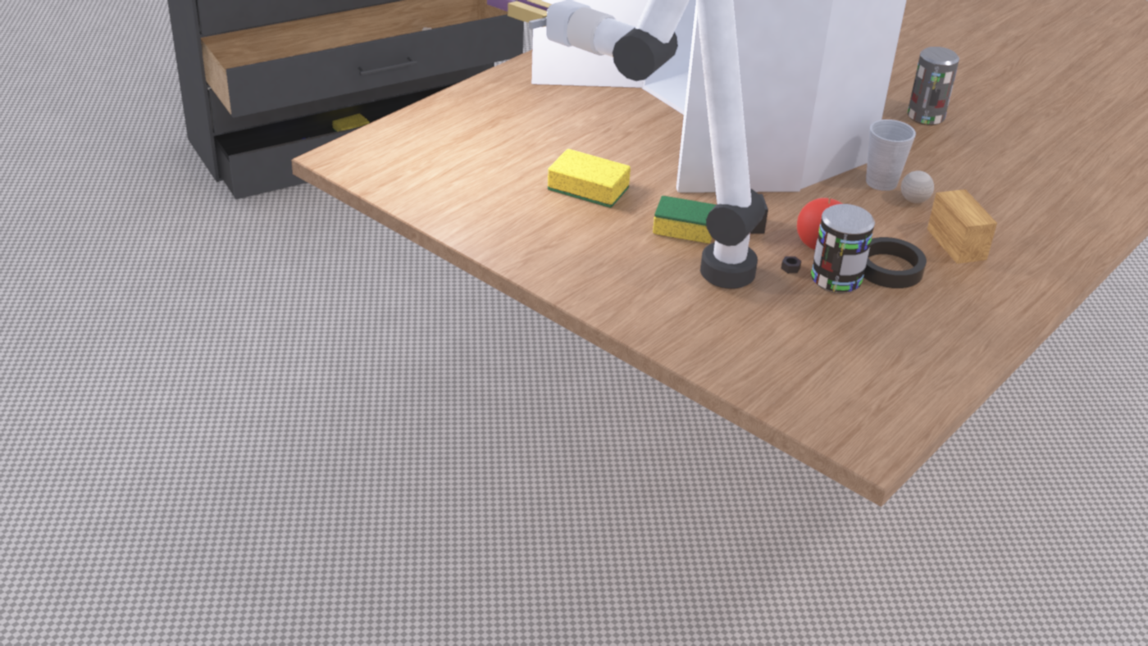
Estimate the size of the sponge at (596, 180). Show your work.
Real span ~ 12.4 cm
Edge pixels: (550, 167), (627, 189)
Span in pixels = sqrt((627 - 550)**2 + (189 - 167)**2) = 80 px
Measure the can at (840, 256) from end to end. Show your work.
Real span ~ 12.7 cm
Edge pixels: (833, 292), (851, 204)
Span in pixels = sqrt((851 - 833)**2 + (292 - 204)**2) = 90 px
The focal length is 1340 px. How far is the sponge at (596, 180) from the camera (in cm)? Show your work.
Depth = focal length * real span / span in pixels = 1340 * 12.4 / 80 = 207.7 cm
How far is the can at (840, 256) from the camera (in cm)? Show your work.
Depth = focal length * real span / span in pixels = 1340 * 12.7 / 90 = 189.1 cm
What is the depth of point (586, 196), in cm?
208.8
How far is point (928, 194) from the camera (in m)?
2.109
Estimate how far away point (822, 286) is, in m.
1.927
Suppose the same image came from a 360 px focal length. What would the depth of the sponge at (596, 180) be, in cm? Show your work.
Depth = focal length * real span / span in pixels = 360 * 12.4 / 80 = 55.8 cm
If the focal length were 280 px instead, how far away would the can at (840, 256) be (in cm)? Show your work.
Depth = focal length * real span / span in pixels = 280 * 12.7 / 90 = 39.5 cm
